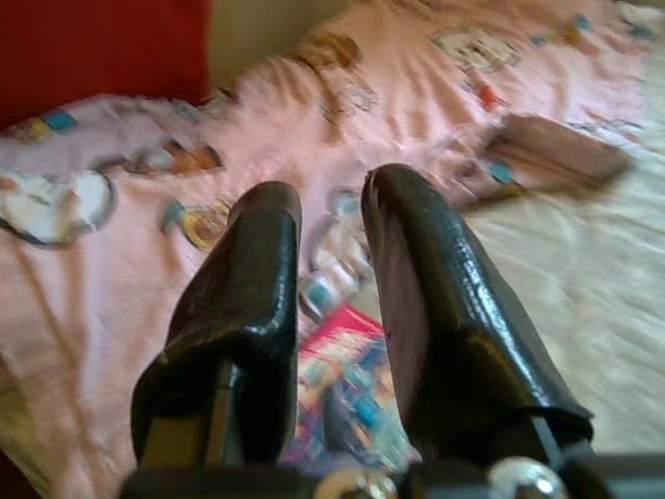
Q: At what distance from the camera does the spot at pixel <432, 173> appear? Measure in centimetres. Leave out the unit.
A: 58.3
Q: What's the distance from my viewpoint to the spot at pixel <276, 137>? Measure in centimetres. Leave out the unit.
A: 68.0
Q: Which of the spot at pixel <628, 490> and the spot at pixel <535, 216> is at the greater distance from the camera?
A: spot at pixel <535, 216>
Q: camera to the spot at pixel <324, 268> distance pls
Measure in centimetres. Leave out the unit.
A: 50.3
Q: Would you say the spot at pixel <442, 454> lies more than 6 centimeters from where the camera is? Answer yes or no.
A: Yes.
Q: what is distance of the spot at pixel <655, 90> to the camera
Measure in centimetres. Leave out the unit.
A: 82.6
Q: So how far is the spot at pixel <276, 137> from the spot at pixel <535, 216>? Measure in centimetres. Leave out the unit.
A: 39.5
